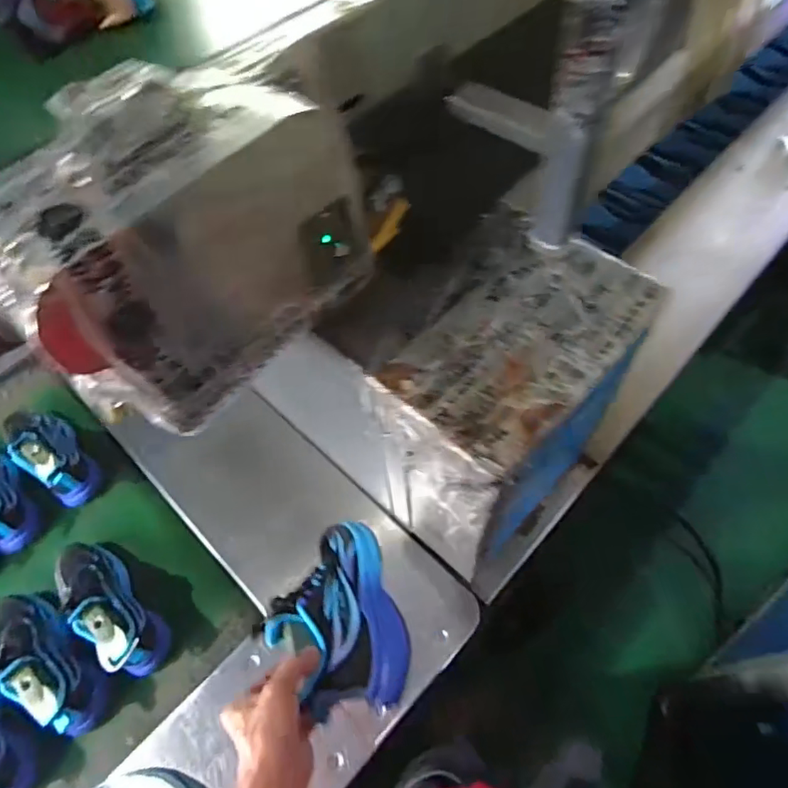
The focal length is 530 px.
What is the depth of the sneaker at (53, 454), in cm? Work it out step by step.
Edge pixels: (9, 415), (100, 491)
Physical size parallel to the image plane ~ 21.1 cm
Size in the image = sqrt((100 - 9)**2 + (491 - 415)**2) = 119 px
Distance = focal length * physical size / size in the image = 530 * 21.1 / 119 = 94.0 cm
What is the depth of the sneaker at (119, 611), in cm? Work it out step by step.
Edge pixels: (64, 549), (152, 673)
Physical size parallel to the image plane ~ 23.1 cm
Size in the image = sqrt((152 - 64)**2 + (673 - 549)**2) = 152 px
Distance = focal length * physical size / size in the image = 530 * 23.1 / 152 = 80.5 cm
